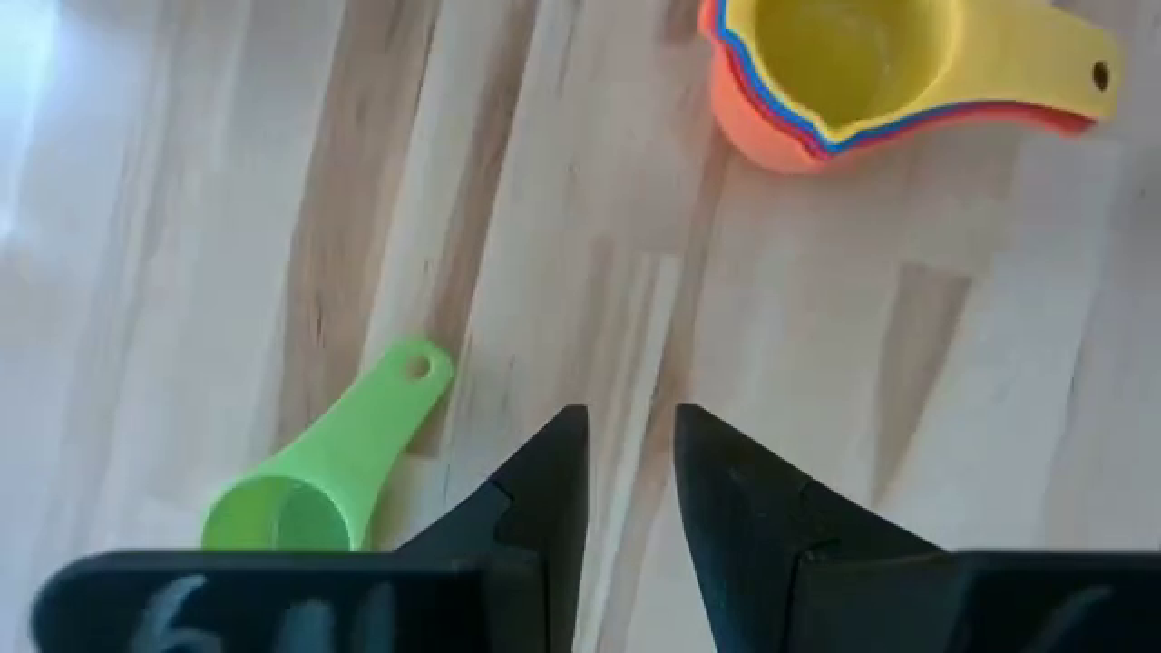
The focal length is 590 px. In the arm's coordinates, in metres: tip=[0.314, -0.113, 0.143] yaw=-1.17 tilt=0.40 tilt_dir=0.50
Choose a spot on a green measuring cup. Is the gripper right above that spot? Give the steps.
Green measuring cup: pixel (296, 506)
Going straight down, the gripper lands at: (623, 392)
Gap right in the picture ≈ -0.148 m
Gap up in the picture ≈ -0.051 m
Picture right, in the arm's axes = (cos(yaw), sin(yaw)) = (cos(-1.17), sin(-1.17)) = (0.390, -0.921)
Picture up, in the arm's axes = (-sin(yaw), cos(yaw)) = (0.921, 0.390)
Move = gap right * picture right + gap up * picture up = -0.148 * (0.390, -0.921) + (-0.051) * (0.921, 0.390) = (-0.105, 0.116) m
Target = tip + move = (0.314, -0.113) + (-0.105, 0.116) = (0.209, 0.003) m
Length of the move = sqrt((-0.105)^2 + 0.116^2) = 0.156 m
Lined up (within 0.02 m)? 0.156 >= 0.02, so no
